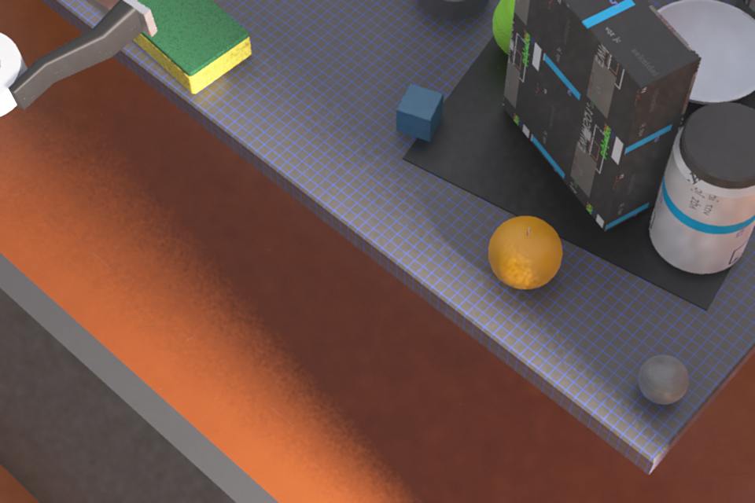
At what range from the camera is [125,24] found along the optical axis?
87.7 centimetres

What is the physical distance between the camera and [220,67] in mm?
1307

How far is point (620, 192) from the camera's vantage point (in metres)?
1.174

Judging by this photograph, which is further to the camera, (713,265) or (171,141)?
(171,141)

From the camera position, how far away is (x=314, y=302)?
6.700ft

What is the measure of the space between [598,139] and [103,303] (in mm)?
1088

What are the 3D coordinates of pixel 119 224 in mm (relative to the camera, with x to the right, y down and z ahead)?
(-400, -42, 2117)

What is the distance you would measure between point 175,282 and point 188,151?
243 mm

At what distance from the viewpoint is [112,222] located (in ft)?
6.953

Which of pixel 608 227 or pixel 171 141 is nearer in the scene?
pixel 608 227

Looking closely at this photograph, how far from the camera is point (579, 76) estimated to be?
1.128 metres

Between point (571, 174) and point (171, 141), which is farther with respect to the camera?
point (171, 141)

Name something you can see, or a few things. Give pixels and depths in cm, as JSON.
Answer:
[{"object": "cube", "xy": [419, 112], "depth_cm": 125.1}, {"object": "box", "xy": [600, 97], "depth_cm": 111.1}]

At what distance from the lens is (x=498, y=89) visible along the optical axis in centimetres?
130.6

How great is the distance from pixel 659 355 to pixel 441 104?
31.7 centimetres

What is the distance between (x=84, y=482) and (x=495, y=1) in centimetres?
65.0

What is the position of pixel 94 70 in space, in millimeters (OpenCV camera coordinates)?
(-471, -302, 2276)

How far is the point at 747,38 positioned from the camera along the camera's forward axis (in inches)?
51.75
